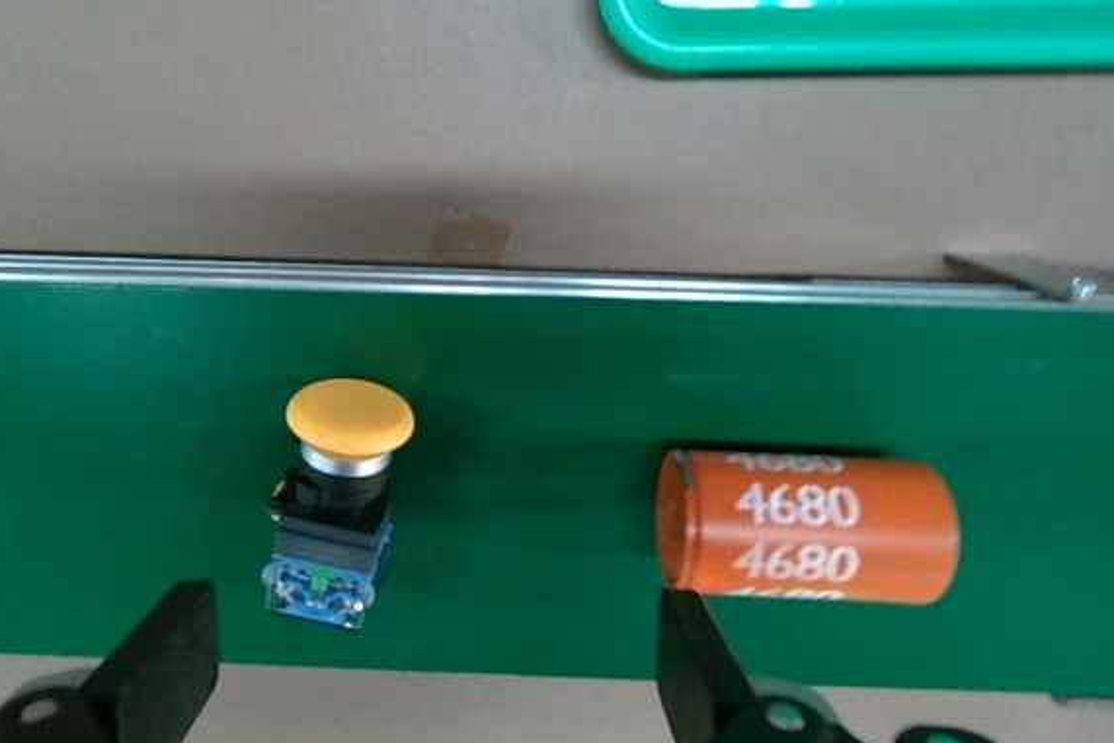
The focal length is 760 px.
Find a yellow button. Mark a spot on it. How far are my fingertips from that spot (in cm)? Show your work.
Where the fingertips would meet: pixel (444, 605), depth ≈ 16.4 cm
Yellow button: pixel (354, 420), depth ≈ 22.7 cm
Forward = object depth − fingertip depth = 22.7 − 16.4 = 6.3 cm
Right of the fingertips ≈ -3.1 cm
Down from the fingertips ≈ -3.3 cm
Distance = √(forward² + right² + down²) = √(6.3² + (-3.1)² + (-3.3)²) = 7.8 cm
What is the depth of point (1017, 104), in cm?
28.1
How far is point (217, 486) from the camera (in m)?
0.262
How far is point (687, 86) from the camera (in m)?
0.282
